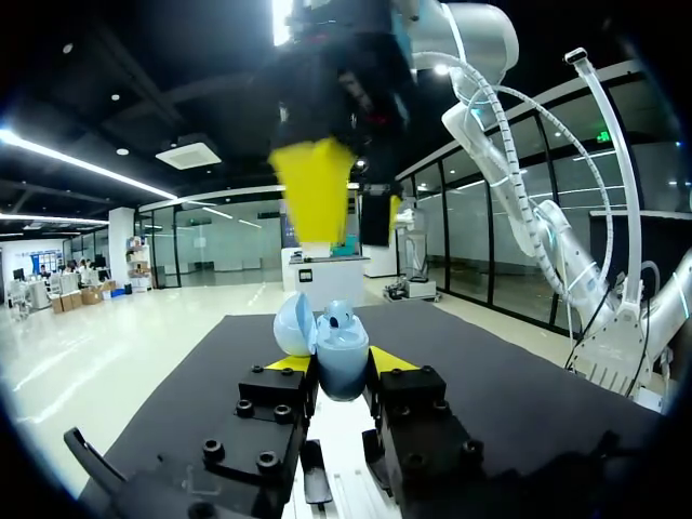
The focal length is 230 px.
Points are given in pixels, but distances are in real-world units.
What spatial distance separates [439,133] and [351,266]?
246.8cm

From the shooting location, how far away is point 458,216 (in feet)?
10.629

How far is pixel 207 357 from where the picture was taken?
0.392m

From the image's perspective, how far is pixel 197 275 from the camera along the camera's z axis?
444.3cm

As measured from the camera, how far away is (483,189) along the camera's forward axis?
2.654 m

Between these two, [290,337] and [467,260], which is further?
[467,260]

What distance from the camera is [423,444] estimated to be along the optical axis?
4.9cm

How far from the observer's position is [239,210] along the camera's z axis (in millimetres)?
4687

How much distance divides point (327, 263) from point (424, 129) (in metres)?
2.437

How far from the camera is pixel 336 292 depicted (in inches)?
107.76

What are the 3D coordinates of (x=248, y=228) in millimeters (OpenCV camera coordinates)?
(-2269, -778, 4725)

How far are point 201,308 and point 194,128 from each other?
268.5 centimetres

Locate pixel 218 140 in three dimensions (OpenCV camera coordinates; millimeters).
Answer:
(-1960, -1855, 2649)

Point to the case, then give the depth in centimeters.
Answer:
[344, 350], 9.5 centimeters

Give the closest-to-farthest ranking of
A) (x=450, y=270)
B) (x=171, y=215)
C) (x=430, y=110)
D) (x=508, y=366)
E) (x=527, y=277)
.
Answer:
(x=508, y=366), (x=527, y=277), (x=430, y=110), (x=450, y=270), (x=171, y=215)

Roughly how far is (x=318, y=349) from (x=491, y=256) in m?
3.192

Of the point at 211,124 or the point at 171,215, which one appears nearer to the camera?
the point at 211,124

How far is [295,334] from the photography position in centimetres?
9.7
